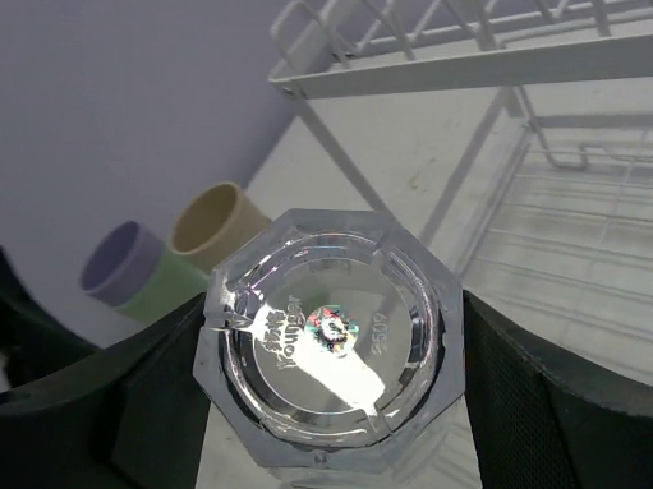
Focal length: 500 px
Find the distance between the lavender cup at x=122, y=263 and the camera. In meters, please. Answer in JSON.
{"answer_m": 0.525}

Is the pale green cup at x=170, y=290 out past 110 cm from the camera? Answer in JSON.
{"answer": false}

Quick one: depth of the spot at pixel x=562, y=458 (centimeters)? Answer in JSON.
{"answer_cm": 7.6}

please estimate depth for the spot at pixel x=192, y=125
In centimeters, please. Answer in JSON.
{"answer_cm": 73.0}

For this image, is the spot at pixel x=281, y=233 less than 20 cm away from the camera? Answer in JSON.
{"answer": true}

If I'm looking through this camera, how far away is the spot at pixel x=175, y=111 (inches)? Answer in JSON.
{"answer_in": 28.0}

